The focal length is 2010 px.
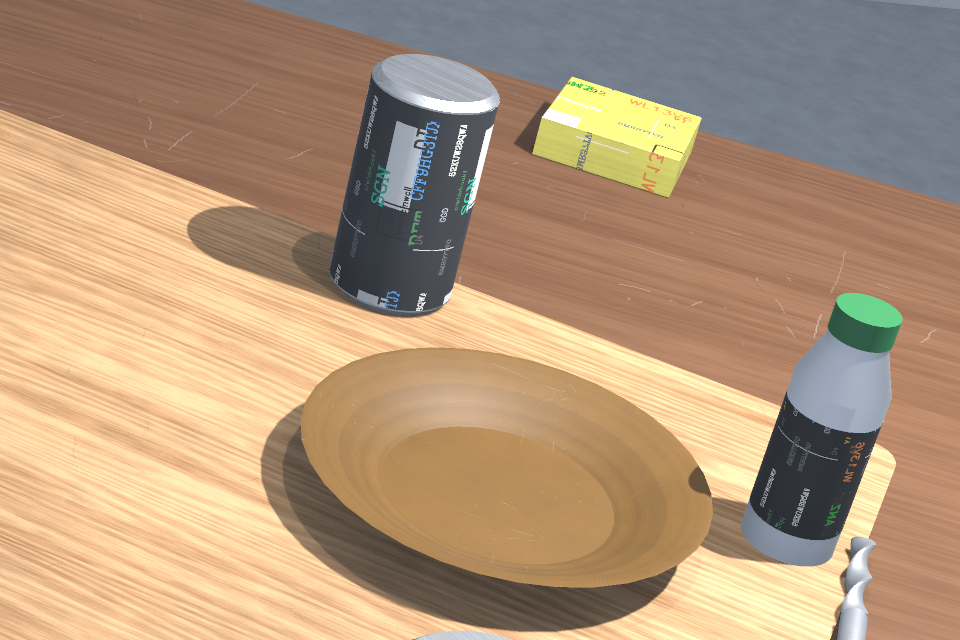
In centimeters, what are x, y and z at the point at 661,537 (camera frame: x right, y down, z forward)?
(8.0, 9.6, 88.7)

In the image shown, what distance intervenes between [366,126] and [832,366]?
27.5 centimetres

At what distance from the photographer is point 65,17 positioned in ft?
4.258

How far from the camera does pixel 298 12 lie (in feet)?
13.223

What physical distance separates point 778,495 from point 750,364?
0.188 m

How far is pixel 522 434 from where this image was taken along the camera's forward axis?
0.957m

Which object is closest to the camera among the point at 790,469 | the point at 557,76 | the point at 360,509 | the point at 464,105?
the point at 360,509

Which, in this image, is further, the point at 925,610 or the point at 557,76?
the point at 557,76

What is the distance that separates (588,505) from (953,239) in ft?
1.610

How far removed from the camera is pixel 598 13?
175.19 inches

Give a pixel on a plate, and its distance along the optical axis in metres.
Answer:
(506, 467), 0.929 metres

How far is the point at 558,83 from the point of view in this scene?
13.165ft

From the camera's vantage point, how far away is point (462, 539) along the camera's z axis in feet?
2.853

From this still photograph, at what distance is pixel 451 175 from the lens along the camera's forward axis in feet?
3.300

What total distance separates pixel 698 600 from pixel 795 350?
0.895 ft

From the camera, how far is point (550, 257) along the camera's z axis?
1149mm

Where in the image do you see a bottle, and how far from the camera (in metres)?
[824,435], 0.888 metres

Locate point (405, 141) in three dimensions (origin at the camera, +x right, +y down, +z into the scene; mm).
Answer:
(-37, -88, 995)

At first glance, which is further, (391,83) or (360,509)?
(391,83)
